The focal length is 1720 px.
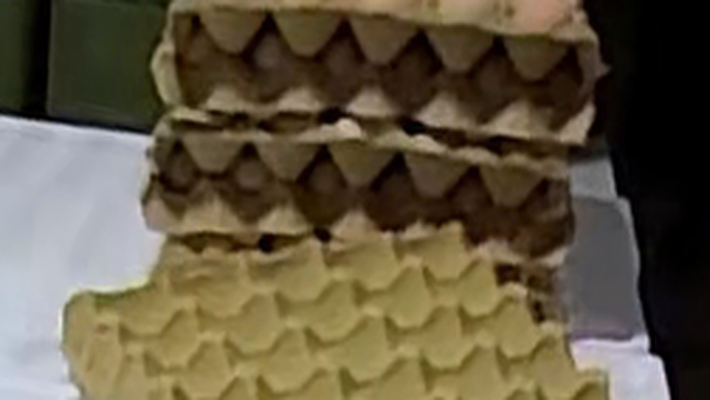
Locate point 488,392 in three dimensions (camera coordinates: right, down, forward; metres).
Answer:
(0.080, 0.116, 1.027)

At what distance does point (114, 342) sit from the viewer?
3.497 ft

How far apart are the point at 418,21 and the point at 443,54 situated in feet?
0.125

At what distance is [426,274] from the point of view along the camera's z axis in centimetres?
117.6

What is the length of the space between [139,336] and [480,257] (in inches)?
11.07

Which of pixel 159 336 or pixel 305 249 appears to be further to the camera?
pixel 305 249

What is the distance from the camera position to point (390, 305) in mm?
1129

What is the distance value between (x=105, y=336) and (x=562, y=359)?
287 millimetres

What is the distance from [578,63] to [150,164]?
1.070 ft

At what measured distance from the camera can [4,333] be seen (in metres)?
1.165

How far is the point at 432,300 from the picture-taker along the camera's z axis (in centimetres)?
114.6

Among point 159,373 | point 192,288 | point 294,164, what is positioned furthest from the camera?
point 294,164

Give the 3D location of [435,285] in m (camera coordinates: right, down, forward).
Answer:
(0.055, 0.058, 1.168)

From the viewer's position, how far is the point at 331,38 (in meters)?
1.236

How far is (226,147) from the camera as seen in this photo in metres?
1.249

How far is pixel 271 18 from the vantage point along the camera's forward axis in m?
1.219

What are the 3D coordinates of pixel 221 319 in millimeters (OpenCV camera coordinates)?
(-84, 75, 1079)

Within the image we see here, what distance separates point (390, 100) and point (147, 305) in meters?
0.262

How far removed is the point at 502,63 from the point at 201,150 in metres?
0.237

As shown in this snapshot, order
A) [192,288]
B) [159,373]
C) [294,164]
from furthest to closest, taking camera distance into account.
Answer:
1. [294,164]
2. [192,288]
3. [159,373]

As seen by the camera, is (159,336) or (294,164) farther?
(294,164)

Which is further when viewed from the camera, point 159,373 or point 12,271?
point 12,271

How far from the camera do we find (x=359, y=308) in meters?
1.123
